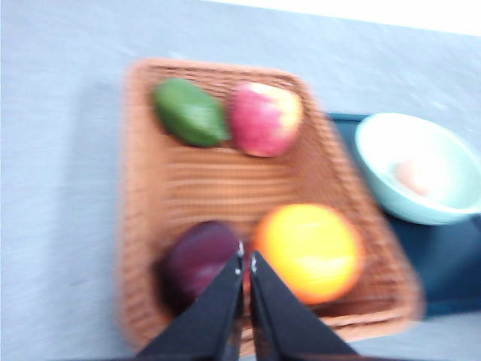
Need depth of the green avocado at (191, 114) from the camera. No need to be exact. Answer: Roughly 33 cm from the viewpoint.
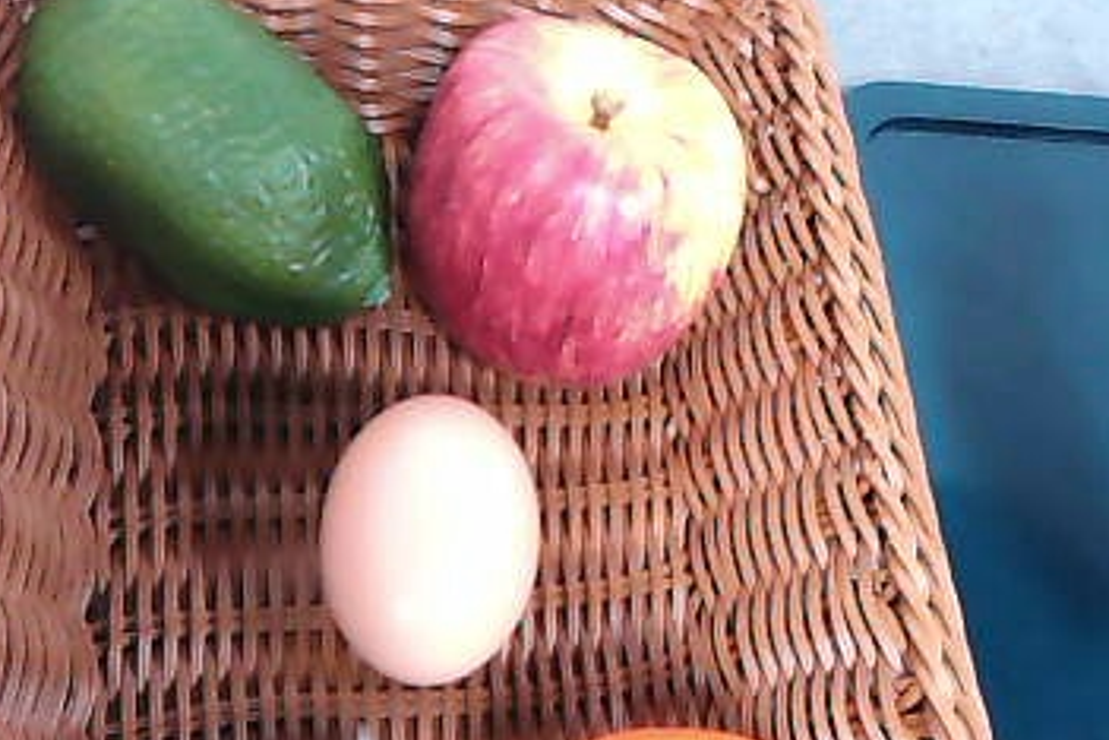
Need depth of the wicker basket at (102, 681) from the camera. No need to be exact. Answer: Roughly 29 cm from the viewpoint.
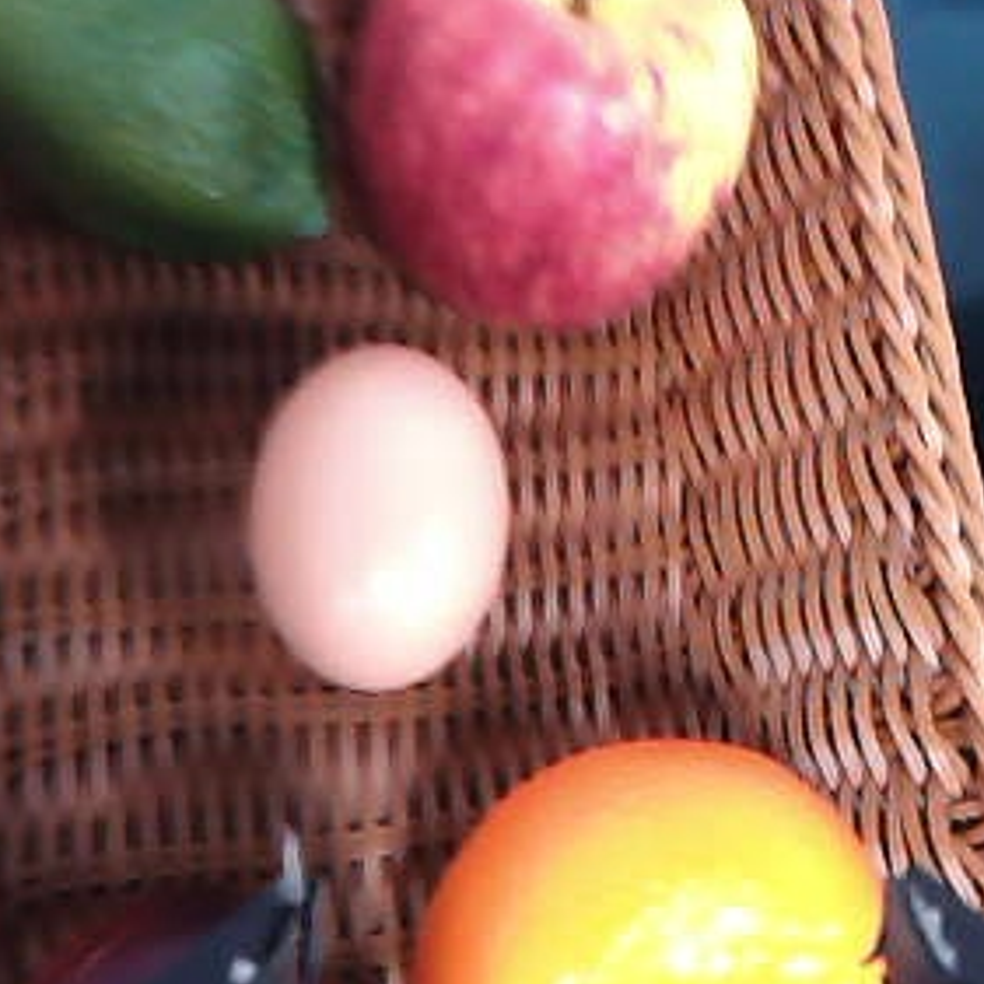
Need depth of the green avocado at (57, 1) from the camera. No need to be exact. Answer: Roughly 25 cm from the viewpoint.
